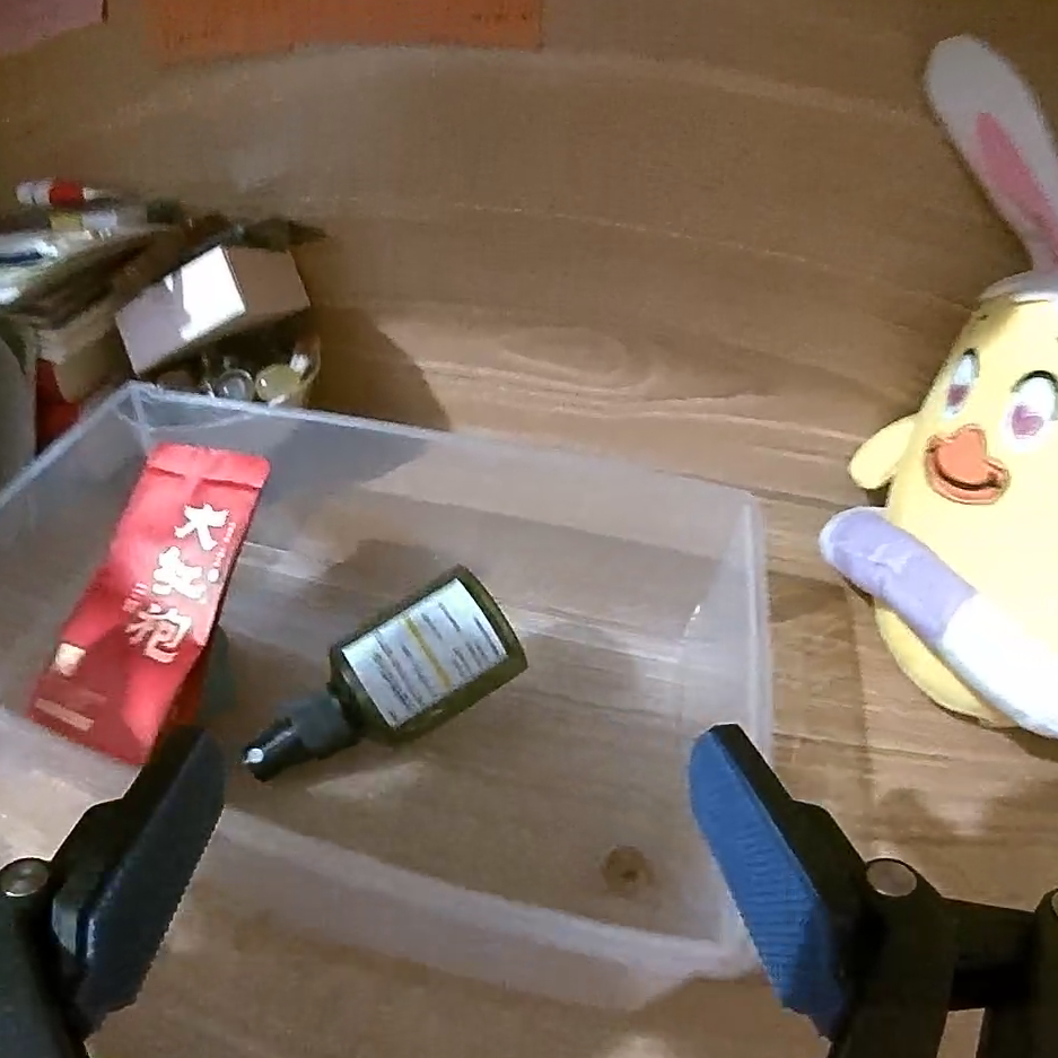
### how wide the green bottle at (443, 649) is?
3.6 centimeters

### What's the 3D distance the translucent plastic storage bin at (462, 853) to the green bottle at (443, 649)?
6.6 centimeters

